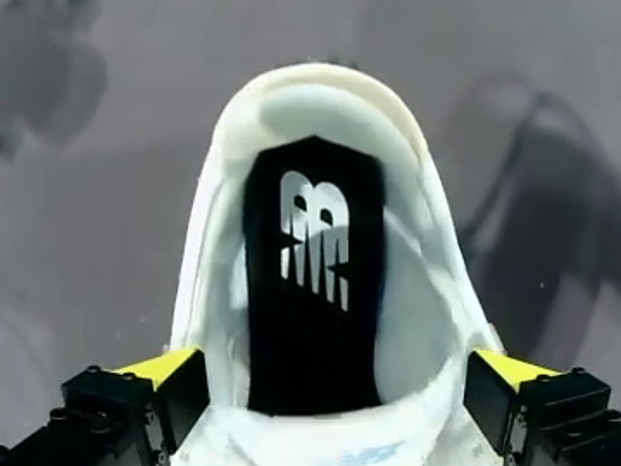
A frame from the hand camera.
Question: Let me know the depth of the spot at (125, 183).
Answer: 19.3 centimeters from the camera.

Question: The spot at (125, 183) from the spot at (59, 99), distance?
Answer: approx 8.6 centimeters

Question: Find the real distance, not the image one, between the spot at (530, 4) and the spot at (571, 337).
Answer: I get 24.2 centimeters.

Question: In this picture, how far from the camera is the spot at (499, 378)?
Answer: Close to 7.9 centimeters.

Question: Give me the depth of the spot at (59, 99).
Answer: About 19.1 centimeters.

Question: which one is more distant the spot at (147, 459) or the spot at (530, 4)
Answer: It would be the spot at (530, 4).

